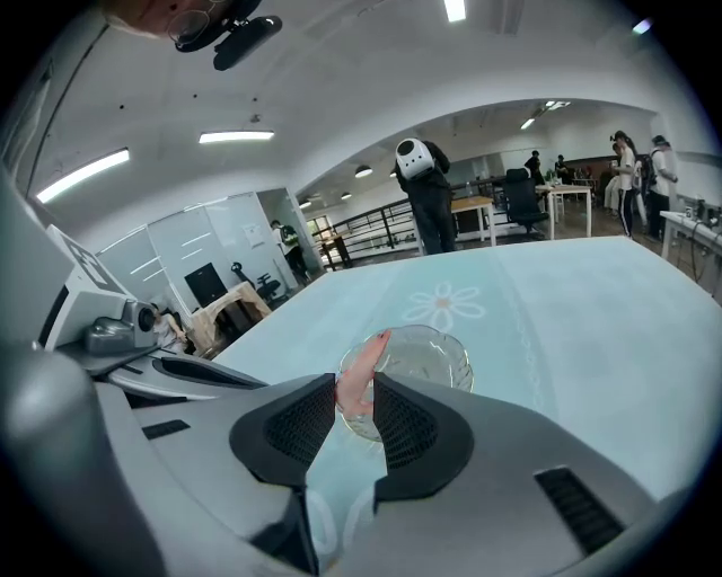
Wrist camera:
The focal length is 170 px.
nearer the camera, the spot at pixel (467, 351) or the spot at pixel (327, 353): the spot at pixel (467, 351)
the spot at pixel (275, 264) depth from viewpoint: 3.21 m
the person at (426, 191) camera depth: 1.40 m
plate position in the image: (446, 352)
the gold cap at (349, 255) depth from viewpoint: not in the image
